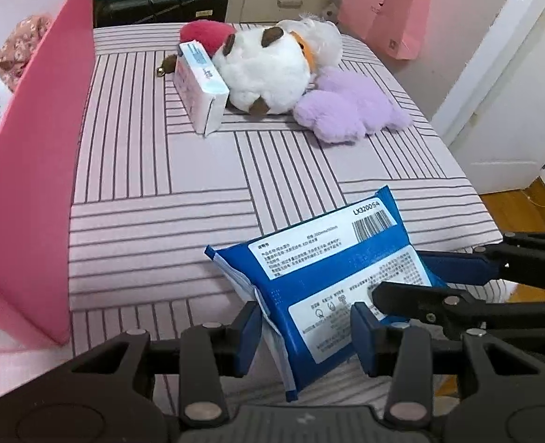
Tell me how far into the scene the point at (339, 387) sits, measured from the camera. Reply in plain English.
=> It's about 18.8 cm away.
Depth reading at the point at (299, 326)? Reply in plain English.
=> Maybe 15.7 cm.
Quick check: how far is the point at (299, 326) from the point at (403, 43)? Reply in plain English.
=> roughly 89.2 cm
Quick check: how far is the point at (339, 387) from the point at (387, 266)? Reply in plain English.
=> Close to 7.9 cm.
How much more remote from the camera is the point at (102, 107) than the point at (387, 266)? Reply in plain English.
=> 8.4 cm, approximately.
